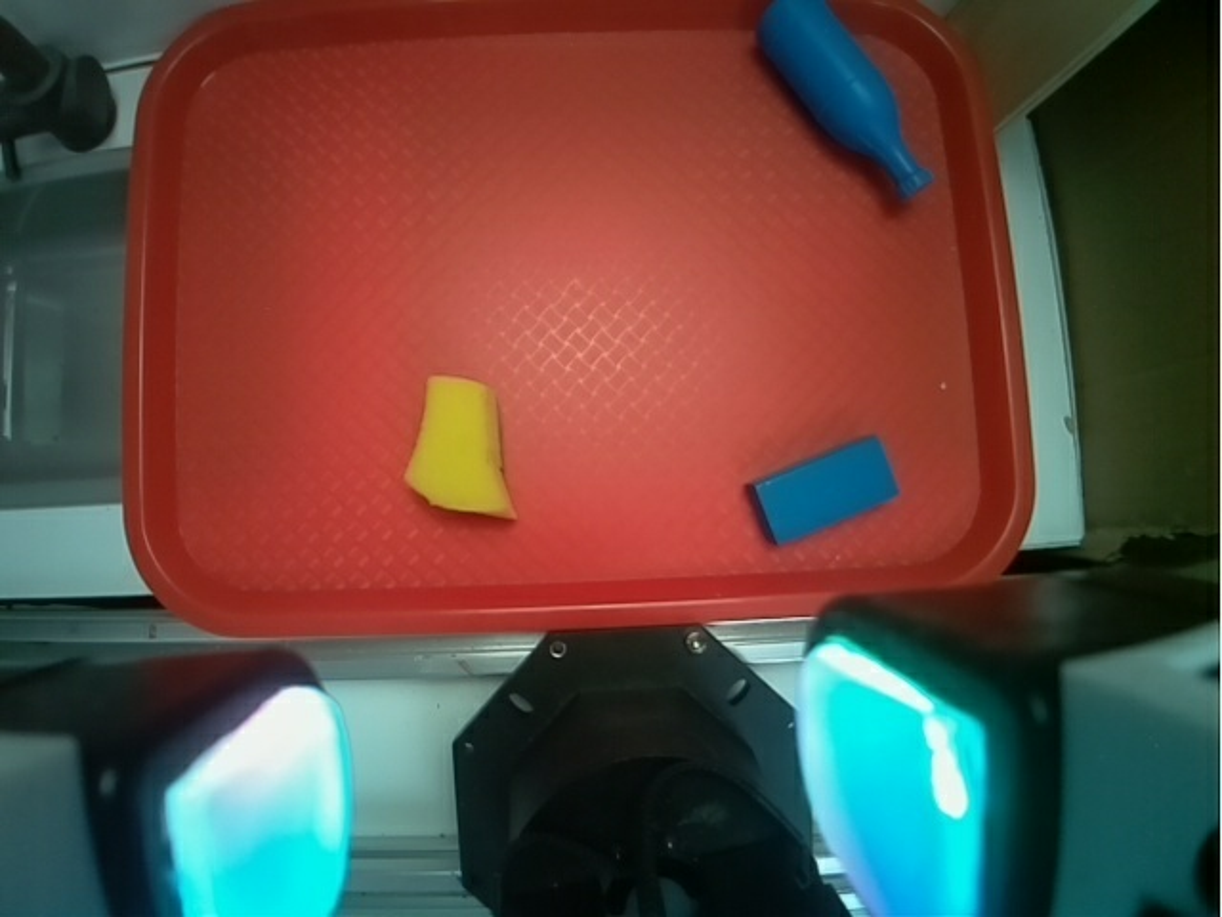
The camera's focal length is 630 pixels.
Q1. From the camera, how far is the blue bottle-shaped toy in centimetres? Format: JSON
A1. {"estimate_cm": 29.2}

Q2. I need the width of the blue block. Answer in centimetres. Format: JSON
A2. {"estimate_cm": 3.3}

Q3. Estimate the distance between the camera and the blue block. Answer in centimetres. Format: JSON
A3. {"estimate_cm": 29.7}

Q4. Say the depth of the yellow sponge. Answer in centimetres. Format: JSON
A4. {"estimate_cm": 29.6}

